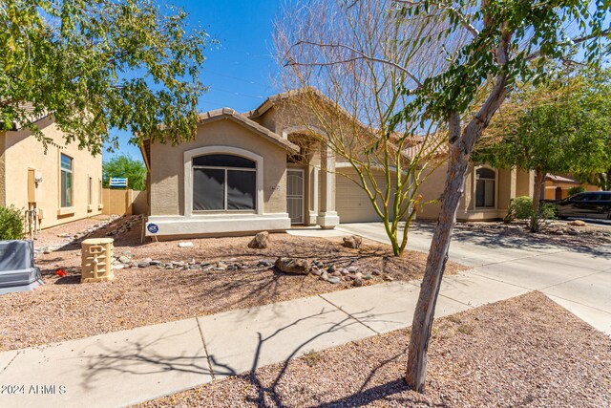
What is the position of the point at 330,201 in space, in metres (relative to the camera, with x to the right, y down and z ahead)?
(1.06, -0.12, 12.47)

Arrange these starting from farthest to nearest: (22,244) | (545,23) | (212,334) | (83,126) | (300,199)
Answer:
1. (300,199)
2. (83,126)
3. (22,244)
4. (212,334)
5. (545,23)

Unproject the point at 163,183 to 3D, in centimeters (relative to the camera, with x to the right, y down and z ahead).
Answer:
(-432, -61, 903)

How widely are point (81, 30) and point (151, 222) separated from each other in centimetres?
521

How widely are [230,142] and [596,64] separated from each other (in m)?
8.83

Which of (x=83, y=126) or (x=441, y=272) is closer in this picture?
(x=441, y=272)

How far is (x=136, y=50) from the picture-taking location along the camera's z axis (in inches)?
221

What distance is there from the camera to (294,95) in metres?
7.91

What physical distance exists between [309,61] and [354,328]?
233 inches

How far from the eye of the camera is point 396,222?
24.2ft

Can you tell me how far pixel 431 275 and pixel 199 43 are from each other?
6.56 metres

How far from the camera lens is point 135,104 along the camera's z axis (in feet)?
20.3

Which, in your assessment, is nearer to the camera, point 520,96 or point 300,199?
point 520,96

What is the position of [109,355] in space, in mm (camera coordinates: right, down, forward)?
(-2109, 1632, 3188)

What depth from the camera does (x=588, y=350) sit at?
11.2 feet

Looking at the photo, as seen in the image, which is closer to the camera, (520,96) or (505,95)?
(505,95)

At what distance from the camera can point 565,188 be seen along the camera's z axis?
32.0 metres

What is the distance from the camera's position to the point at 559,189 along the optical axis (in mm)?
31422

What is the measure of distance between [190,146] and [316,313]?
719cm

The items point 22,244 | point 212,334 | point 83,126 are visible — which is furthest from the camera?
point 83,126

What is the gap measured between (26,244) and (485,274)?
887 cm

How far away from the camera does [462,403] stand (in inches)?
101

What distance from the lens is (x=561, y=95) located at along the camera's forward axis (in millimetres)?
7668
